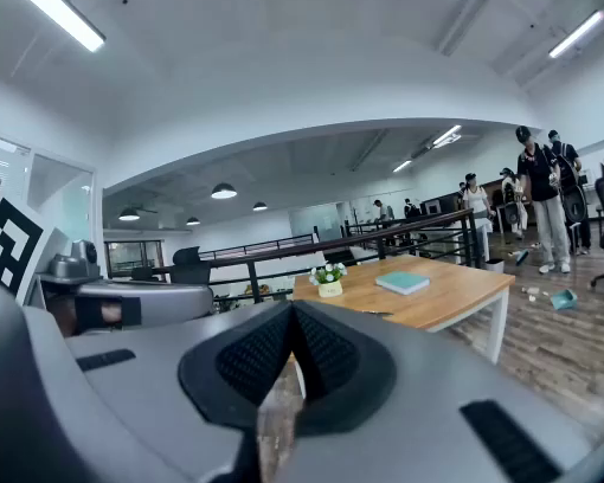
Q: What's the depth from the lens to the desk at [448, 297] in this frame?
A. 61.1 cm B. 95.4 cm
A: A
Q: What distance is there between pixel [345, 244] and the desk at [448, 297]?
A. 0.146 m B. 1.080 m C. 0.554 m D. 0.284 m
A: B
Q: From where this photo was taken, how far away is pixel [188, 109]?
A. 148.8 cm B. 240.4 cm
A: A
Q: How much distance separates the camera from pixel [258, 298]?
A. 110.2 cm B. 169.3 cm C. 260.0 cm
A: B
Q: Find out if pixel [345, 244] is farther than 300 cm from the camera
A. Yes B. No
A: B
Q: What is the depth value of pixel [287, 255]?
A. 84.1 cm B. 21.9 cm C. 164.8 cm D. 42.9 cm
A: C
